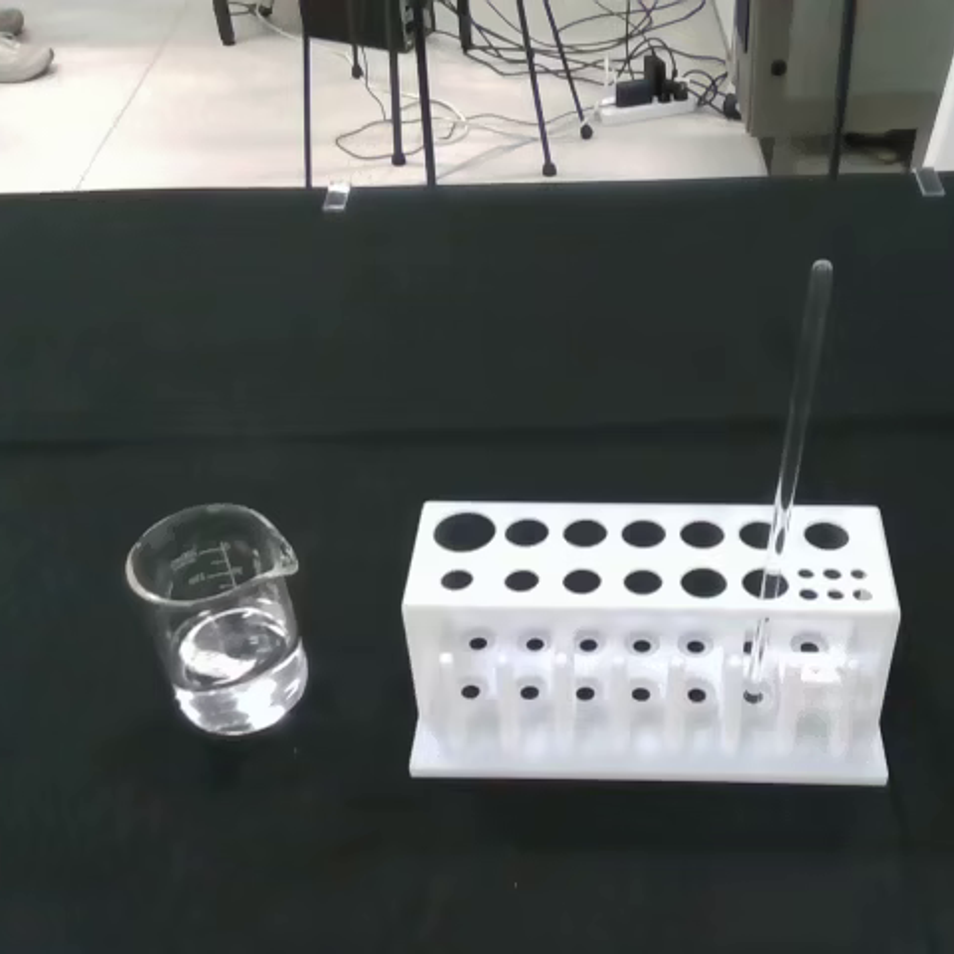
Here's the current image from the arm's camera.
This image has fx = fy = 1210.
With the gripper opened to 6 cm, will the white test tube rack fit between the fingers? No.
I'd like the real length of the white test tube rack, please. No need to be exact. 23 cm.
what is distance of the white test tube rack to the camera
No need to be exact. 56 cm.
